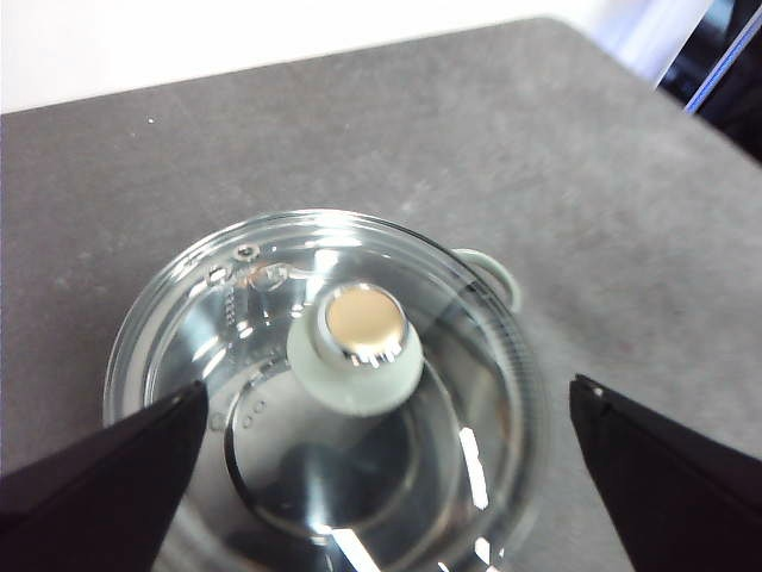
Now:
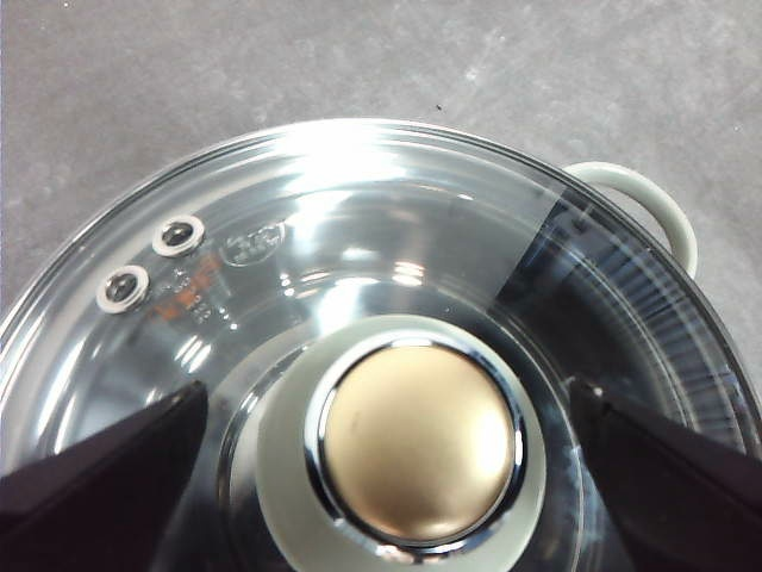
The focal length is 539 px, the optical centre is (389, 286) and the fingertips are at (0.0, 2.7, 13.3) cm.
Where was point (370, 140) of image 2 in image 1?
[345, 222]
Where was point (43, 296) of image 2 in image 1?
[170, 275]
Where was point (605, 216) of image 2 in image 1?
[468, 274]
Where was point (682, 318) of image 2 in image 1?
[507, 331]
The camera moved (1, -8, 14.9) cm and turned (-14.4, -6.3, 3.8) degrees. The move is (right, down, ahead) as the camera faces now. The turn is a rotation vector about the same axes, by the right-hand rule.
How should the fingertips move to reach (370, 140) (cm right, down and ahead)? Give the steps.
Same point in image 1: (345, 222)
Lens distortion: small
Without the rotation = (345, 222) rotated by (14.4, 6.3, -3.8) degrees = (395, 79)
Parallax in y = 79 - 140 = -61 px
Pixels from centre = 79 - 286 = -207 px
Depth = (focal length * move down - pixels from centre * move ahead) / parallax = (539 * (-8) - (-207) * 14.9) / (-61) = (-4312 - (-3084.3)) / (-61) = -1227.7 / (-61) = 20.1 cm
Right of the camera = (x - centre x) * depth / focal length = (370 - 389) * 20.1 / 539 = -0.7 cm
Down from the camera = (y - centre y) * depth / focal length = (140 - 286) * 20.1 / 539 = -5.4 cm
From the fingertips = (right, down, depth) - fingertips = (-0.7, -5.4, 20.1) - (0.0, 2.7, 13.3) = (-0.7, -8.1, 6.8) cm
Would the fingertips close on that exact spot? no
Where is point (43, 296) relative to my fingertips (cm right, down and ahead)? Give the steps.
Same point in image 1: (170, 275)
Lens distortion: small
Without the rotation = (170, 275) rotated by (14.4, 6.3, -3.8) degrees = (226, 152)
Parallax in x = 226 - 43 = 183 px
Pixels from centre = 226 - 389 = -163 px
Depth = (focal length * move right - pixels from centre * move ahead) / parallax = (539 * 1 - (-163) * 14.9) / 183 = (539 - (-2428.7)) / 183 = 2967.7 / 183 = 16.2 cm
Right of the camera = (x - centre x) * depth / focal length = (43 - 389) * 16.2 / 539 = -10.4 cm
Down from the camera = (y - centre y) * depth / focal length = (296 - 286) * 16.2 / 539 = 0.3 cm
From the fingertips = (right, down, depth) - fingertips = (-10.4, 0.3, 16.2) - (0.0, 2.7, 13.3) = (-10.4, -2.4, 2.9) cm
Would the fingertips close on that exact spot? no
